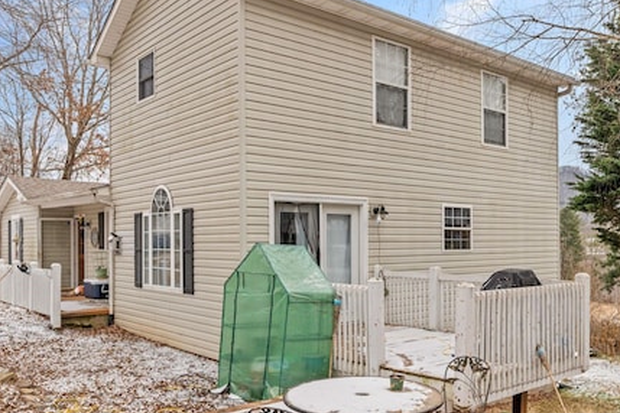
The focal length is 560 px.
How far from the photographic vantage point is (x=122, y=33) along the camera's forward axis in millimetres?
11893

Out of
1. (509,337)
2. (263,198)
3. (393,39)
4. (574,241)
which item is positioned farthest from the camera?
(574,241)

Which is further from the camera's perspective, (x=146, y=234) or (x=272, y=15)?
(x=146, y=234)

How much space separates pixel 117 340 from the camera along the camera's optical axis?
1059 cm

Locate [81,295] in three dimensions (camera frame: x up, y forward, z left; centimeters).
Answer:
(-234, 1509, 590)

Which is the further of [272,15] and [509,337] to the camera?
[272,15]

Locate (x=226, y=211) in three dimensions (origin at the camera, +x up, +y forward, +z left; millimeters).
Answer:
(-84, 8280, 1199)

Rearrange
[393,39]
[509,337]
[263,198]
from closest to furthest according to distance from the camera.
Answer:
[509,337] < [263,198] < [393,39]

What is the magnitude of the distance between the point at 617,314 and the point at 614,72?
9.67 m

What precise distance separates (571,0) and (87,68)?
2243cm

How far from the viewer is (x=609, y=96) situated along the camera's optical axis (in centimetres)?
636

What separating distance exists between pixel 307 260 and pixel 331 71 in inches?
146

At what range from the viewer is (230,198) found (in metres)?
8.18

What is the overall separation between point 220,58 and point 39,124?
20.8 m

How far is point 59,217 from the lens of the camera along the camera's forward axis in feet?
52.3

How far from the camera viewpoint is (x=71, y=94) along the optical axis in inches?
944

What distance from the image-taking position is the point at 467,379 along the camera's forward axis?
15.7 ft

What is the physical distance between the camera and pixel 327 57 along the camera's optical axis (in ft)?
29.5

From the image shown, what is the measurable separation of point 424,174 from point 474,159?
154 centimetres

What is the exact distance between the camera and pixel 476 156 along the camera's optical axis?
10994 mm

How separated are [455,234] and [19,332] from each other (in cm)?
849

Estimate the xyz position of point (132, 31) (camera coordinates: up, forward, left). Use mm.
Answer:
(3420, 11569, 3440)

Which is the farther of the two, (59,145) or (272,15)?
(59,145)
